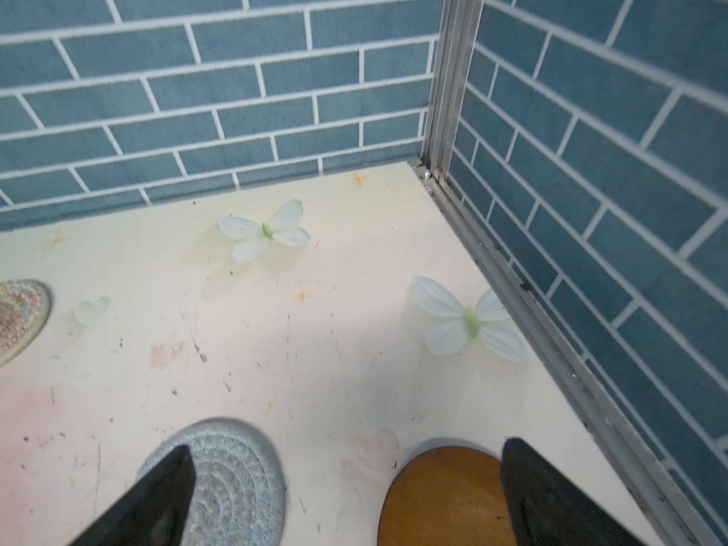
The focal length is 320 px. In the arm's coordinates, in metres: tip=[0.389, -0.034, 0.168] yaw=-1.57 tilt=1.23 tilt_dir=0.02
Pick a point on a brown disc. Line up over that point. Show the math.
Brown disc: pixel (441, 499)
Where the gripper would land: (354, 533)
Gap right in the picture ≈ 0.057 m
Gap up in the picture ≈ 0.015 m
Picture right, in the arm's axes = (cos(yaw), sin(yaw)) = (cos(-1.57), sin(-1.57)) = (0.001, -1.000)
Picture up, in the arm's axes = (-sin(yaw), cos(yaw)) = (1.000, 0.001)
Move = gap right * picture right + gap up * picture up = 0.057 * (0.001, -1.000) + 0.015 * (1.000, 0.001) = (0.015, -0.057) m
New position = tip + move = (0.389, -0.034) + (0.015, -0.057) = (0.404, -0.091) m
Length of the move = sqrt(0.015^2 + (-0.057)^2) = 0.059 m
Lined up before the move (within 0.02 m)? 0.059 >= 0.02, so no
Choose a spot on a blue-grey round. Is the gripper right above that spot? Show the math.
Blue-grey round: pixel (235, 473)
Where the gripper would land: (354, 533)
Gap right in the picture ≈ -0.084 m
Gap up in the picture ≈ 0.030 m
Picture right, in the arm's axes = (cos(yaw), sin(yaw)) = (cos(-1.57), sin(-1.57)) = (0.001, -1.000)
Picture up, in the arm's axes = (-sin(yaw), cos(yaw)) = (1.000, 0.001)
Move = gap right * picture right + gap up * picture up = -0.084 * (0.001, -1.000) + 0.030 * (1.000, 0.001) = (0.030, 0.084) m
New position = tip + move = (0.389, -0.034) + (0.030, 0.084) = (0.419, 0.050) m
Length of the move = sqrt(0.030^2 + 0.084^2) = 0.089 m
Lined up (within 0.02 m)? 0.089 >= 0.02, so no
